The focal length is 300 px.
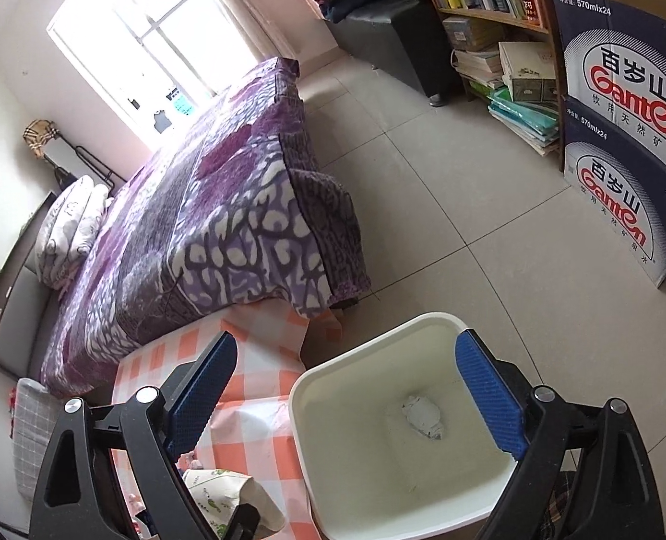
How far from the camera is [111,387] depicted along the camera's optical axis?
32.46 inches

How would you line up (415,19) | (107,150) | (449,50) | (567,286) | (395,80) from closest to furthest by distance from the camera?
(567,286), (415,19), (449,50), (395,80), (107,150)

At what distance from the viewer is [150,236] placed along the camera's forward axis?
2.059 ft

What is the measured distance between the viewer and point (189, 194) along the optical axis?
2.064 ft

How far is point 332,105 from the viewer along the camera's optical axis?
1.37 metres

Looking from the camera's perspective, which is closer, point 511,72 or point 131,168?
point 511,72

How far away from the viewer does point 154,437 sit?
55 mm

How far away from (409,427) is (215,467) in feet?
1.06

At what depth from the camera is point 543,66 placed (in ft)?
1.38

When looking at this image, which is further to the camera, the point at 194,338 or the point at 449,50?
the point at 449,50

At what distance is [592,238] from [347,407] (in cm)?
59.8

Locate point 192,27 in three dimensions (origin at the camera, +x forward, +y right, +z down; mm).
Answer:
(1536, -1154, -1881)

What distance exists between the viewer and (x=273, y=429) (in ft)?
1.06

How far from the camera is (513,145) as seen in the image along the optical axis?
0.67 meters

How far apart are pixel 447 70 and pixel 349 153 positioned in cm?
48.2

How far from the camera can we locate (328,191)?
473 mm

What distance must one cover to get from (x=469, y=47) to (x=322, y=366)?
0.91 m

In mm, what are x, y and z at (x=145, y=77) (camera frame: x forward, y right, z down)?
(1802, -1695, -1662)

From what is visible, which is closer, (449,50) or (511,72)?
(511,72)

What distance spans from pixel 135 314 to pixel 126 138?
2373 mm

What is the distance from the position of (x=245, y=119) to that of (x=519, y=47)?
0.77m

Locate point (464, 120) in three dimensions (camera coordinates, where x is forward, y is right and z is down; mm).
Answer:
(825, 433, -494)

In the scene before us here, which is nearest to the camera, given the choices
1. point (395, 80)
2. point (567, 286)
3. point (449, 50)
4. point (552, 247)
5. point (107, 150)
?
point (567, 286)
